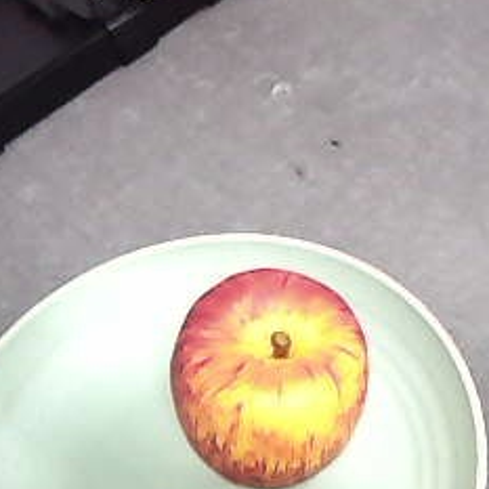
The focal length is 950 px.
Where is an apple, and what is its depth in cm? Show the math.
Location: (273, 351)
Endpoints: (269, 269), (269, 487)
Size in pixels = 487 - 269 = 218 px
Real size ≈ 7.7 cm
Distance from the camera = focal length · real size / size in pixels = 950 · 7.7 / 218 = 33.6 cm
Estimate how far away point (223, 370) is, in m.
0.32
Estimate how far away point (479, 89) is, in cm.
47.6
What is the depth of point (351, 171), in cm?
45.0
